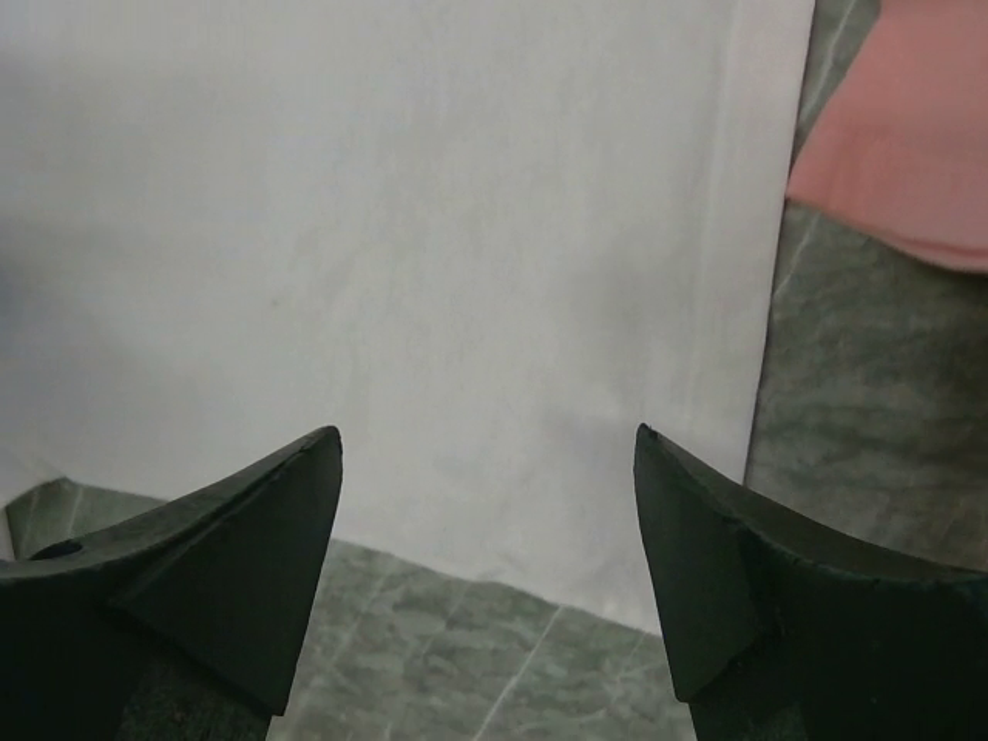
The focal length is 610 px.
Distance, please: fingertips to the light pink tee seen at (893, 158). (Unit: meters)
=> 0.166 m
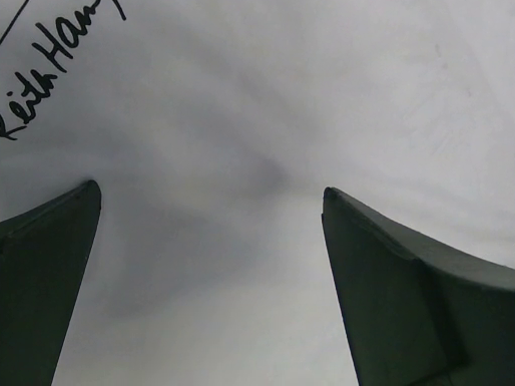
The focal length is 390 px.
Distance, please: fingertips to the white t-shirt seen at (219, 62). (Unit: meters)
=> 0.054 m
